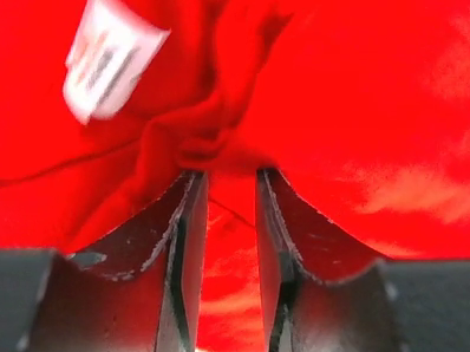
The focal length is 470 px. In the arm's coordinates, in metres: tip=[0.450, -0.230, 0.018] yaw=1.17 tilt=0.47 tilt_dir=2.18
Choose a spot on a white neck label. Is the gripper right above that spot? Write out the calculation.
White neck label: pixel (112, 52)
Spot straight below the gripper: (228, 170)
Error right in the image ≈ -0.031 m
Error up in the image ≈ 0.045 m
Image right, in the arm's axes = (cos(yaw), sin(yaw)) = (cos(1.17), sin(1.17)) = (0.390, 0.921)
Image up, in the arm's axes = (-sin(yaw), cos(yaw)) = (-0.921, 0.390)
Move = error right × image right + error up × image up = -0.031 × (0.390, 0.921) + 0.045 × (-0.921, 0.390) = (-0.054, -0.011) m
Goal = tip + move = (0.450, -0.230) + (-0.054, -0.011) = (0.396, -0.241) m
Length of the move = √((-0.054)² + (-0.011)²) = 0.055 m
Lined up (within 0.02 m)? 0.055 ≥ 0.02, so no
